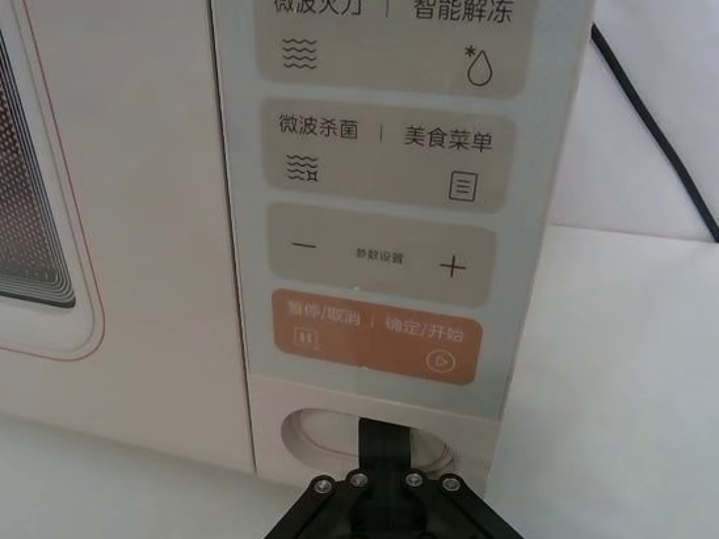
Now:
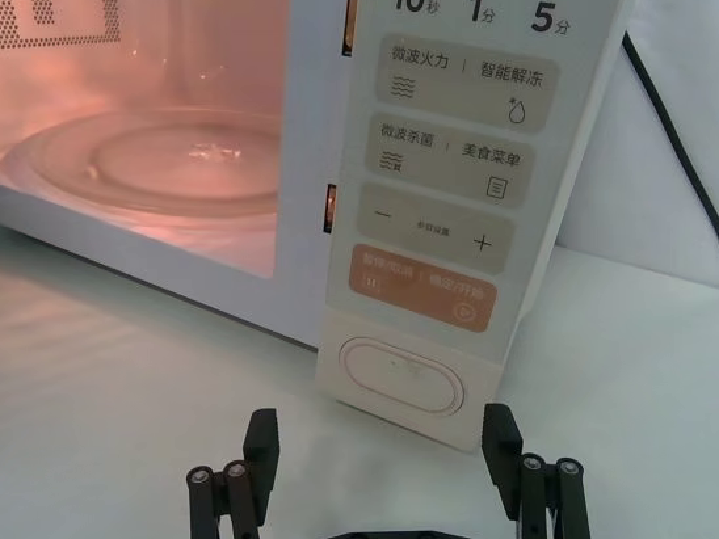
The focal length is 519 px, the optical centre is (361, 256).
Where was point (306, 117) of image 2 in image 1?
[166, 120]
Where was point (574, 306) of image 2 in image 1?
[547, 289]
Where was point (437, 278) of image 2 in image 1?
[396, 322]
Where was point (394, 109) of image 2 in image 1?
[292, 90]
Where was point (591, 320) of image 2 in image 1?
[570, 303]
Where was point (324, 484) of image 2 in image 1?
out of view
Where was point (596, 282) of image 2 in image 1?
[564, 256]
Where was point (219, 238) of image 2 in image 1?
hidden
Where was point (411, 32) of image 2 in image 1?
out of view
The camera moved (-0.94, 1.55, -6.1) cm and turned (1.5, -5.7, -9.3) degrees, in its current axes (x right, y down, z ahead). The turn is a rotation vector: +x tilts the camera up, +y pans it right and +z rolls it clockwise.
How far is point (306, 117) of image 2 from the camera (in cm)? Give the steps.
Same point in image 1: (166, 120)
Lens distortion: small
Without the rotation = (166, 120) rotated by (-1.5, 5.7, 9.3) degrees = (246, 114)
Shift in x = 246 - 306 = -60 px
Pixels from centre = 246 - 361 = -115 px
Depth = (focal length * move right - pixels from centre * move ahead) / shift = (519 * (-0.94) - (-115) * (-6.1)) / (-60) = (-487.86 - 701.5) / (-60) = -1189.36 / (-60) = 19.8 cm
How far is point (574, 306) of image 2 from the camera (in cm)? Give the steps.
Same point in image 1: (547, 289)
Lens distortion: small
Without the rotation = (547, 289) rotated by (-1.5, 5.7, 9.3) degrees = (599, 340)
Shift in y = 340 - 306 = 34 px
Pixels from centre = 340 - 256 = 84 px
Depth = (focal length * move down - pixels from centre * move ahead) / shift = (519 * 1.55 - 84 * (-6.1)) / 34 = (804.45 - (-512.4)) / 34 = 1316.85 / 34 = 38.7 cm
